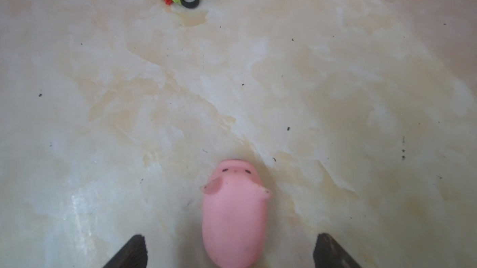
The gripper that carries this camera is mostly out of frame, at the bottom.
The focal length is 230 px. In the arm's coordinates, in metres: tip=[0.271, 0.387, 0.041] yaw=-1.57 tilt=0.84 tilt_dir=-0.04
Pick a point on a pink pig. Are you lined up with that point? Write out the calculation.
Pink pig: pixel (233, 218)
Going straight down, the gripper lands at: (229, 247)
Error right in the picture: about 0.001 m
Error up in the picture: about 0.011 m
Picture right, in the arm's axes = (cos(yaw), sin(yaw)) = (cos(-1.57), sin(-1.57)) = (0.001, -1.000)
Picture up, in the arm's axes = (-sin(yaw), cos(yaw)) = (1.000, 0.001)
Move = error right * picture right + error up * picture up = 0.001 * (0.001, -1.000) + 0.011 * (1.000, 0.001) = (0.011, -0.001) m
New position = tip + move = (0.271, 0.387) + (0.011, -0.001) = (0.282, 0.386) m
Length of the move = sqrt(0.011^2 + (-0.001)^2) = 0.011 m
Lined up (within 0.02 m)? 0.011 < 0.02, so yes
